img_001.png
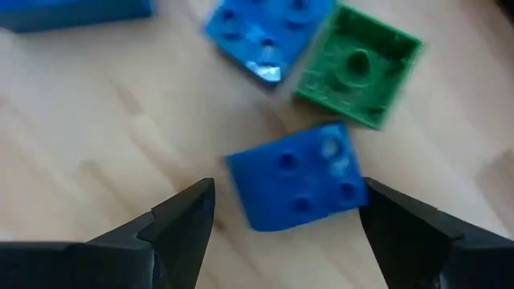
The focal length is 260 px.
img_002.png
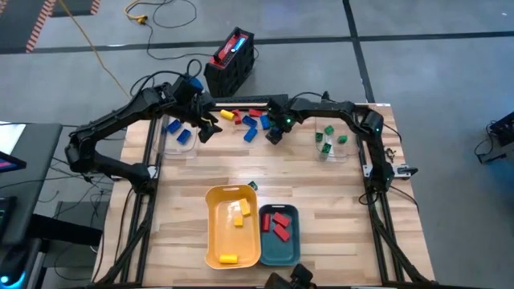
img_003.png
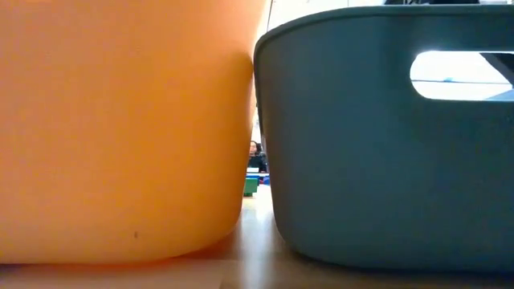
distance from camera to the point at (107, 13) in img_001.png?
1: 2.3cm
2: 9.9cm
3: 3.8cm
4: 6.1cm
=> 2
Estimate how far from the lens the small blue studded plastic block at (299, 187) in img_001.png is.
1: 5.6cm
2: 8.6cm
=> 2
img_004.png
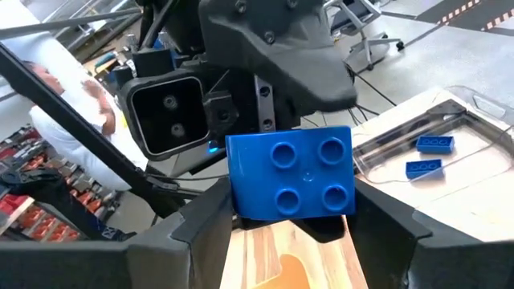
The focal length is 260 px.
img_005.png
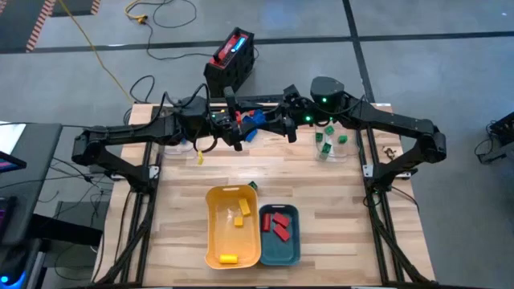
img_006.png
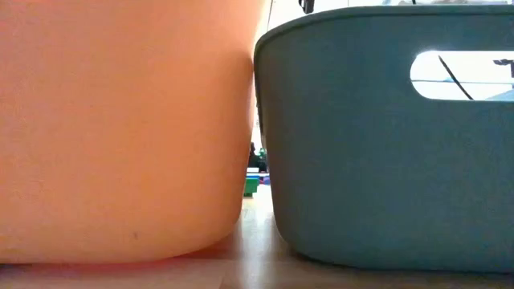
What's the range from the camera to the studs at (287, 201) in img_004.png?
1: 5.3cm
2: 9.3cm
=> 2
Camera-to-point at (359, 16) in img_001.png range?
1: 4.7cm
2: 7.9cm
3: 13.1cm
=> 2
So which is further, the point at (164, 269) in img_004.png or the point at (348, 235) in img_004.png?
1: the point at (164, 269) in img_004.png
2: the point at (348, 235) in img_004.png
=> 2
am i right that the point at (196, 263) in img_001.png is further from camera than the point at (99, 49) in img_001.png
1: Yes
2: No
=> 2
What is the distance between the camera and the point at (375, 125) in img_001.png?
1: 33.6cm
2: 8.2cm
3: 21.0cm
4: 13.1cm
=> 2
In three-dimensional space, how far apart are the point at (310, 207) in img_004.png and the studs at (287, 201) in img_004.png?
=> 0.8cm
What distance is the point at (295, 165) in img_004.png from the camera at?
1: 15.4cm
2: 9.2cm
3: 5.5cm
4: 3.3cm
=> 2
